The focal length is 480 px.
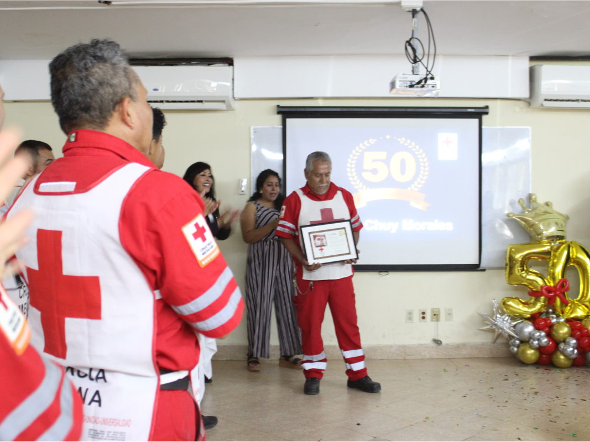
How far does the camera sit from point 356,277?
412 cm

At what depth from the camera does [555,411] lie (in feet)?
9.23

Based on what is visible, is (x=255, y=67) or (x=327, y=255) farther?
(x=255, y=67)

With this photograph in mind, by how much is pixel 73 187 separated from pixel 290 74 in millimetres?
3451

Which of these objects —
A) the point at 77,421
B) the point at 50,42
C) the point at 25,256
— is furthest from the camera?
the point at 50,42

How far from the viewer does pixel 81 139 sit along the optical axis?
0.90 meters

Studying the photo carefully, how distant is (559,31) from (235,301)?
3.59 metres

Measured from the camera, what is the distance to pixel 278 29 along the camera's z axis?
3.40m

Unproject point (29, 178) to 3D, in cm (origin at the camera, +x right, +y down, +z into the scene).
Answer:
(-146, -24, 265)

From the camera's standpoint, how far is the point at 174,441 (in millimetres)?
885

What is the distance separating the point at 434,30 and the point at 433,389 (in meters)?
2.55

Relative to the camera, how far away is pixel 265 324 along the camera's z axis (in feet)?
12.6

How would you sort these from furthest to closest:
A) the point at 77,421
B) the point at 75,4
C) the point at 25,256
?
the point at 75,4 > the point at 25,256 > the point at 77,421

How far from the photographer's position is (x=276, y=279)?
3.89m

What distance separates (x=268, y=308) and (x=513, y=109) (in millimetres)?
2728

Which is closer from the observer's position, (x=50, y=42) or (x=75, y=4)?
(x=75, y=4)

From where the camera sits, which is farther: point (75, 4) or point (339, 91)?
point (339, 91)

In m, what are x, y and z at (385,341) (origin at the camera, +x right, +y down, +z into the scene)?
(0.79, 1.05, 4.13)

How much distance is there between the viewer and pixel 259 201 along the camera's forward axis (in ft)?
12.9

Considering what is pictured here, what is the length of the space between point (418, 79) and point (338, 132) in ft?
4.15

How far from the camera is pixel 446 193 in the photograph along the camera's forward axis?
413cm

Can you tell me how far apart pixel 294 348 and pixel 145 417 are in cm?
314

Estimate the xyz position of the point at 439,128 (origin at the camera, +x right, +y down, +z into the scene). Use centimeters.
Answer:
(126, -81, 412)
